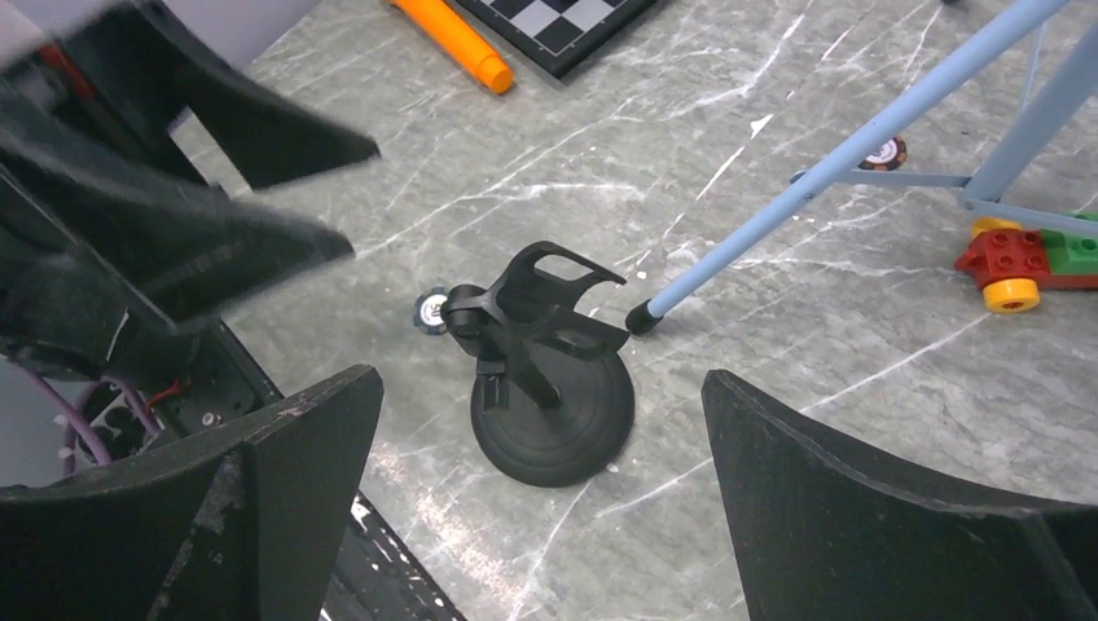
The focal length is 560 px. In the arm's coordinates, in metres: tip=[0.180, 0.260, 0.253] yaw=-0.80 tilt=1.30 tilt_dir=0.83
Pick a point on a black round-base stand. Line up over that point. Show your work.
Black round-base stand: pixel (550, 446)
Spot straight below the gripper: (637, 487)
Offset right in the image ≈ -0.055 m
Offset up in the image ≈ 0.025 m
Image right, in the arm's axes = (cos(yaw), sin(yaw)) = (cos(-0.80), sin(-0.80)) = (0.697, -0.717)
Image up, in the arm's axes = (-sin(yaw), cos(yaw)) = (0.717, 0.697)
Move = offset right × image right + offset up × image up = -0.055 × (0.697, -0.717) + 0.025 × (0.717, 0.697) = (-0.020, 0.057) m
Target = tip + move = (0.180, 0.260) + (-0.020, 0.057) = (0.160, 0.317) m
Length of the move = √((-0.020)² + 0.057²) = 0.060 m
Already lined up (within 0.02 m)? 0.060 ≥ 0.02, so no
